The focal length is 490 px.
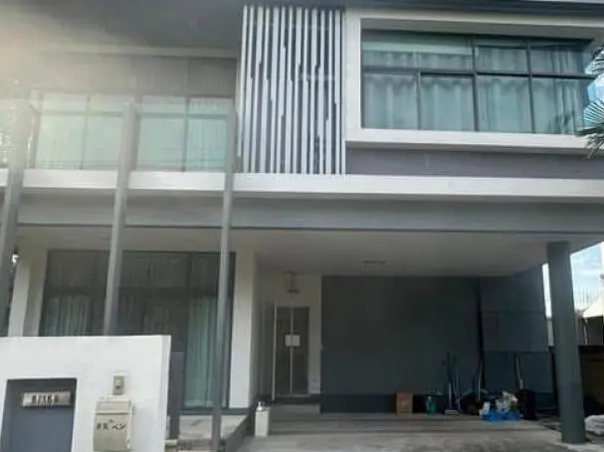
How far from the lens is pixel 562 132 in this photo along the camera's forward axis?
7.49 meters

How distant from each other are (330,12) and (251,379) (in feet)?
20.9

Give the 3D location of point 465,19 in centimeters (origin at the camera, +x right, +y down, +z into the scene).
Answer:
(265, -327, 788)

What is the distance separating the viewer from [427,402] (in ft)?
36.2

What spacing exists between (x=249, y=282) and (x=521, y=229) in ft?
15.5

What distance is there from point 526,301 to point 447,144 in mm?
6710

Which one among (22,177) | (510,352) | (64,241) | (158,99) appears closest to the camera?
(22,177)

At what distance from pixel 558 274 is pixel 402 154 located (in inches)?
136

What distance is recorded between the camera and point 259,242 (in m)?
8.68

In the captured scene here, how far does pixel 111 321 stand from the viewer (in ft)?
19.6

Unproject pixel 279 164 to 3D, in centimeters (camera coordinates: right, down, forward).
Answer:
(-30, -89, 750)

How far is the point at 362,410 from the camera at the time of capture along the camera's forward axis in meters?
11.2

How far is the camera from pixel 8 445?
3569 millimetres

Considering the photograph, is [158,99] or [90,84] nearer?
[158,99]

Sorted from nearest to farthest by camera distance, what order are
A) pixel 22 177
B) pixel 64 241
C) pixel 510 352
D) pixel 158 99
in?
1. pixel 22 177
2. pixel 158 99
3. pixel 64 241
4. pixel 510 352

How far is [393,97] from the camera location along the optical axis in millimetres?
7772

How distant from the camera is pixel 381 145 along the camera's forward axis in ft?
24.4

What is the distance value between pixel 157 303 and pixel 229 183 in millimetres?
3510

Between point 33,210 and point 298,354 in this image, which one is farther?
point 298,354

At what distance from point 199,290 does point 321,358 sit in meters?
3.77

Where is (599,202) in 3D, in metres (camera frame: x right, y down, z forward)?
(4.55, -0.35, 7.13)

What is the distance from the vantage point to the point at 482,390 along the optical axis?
10995 millimetres

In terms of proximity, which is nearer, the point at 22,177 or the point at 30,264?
the point at 22,177
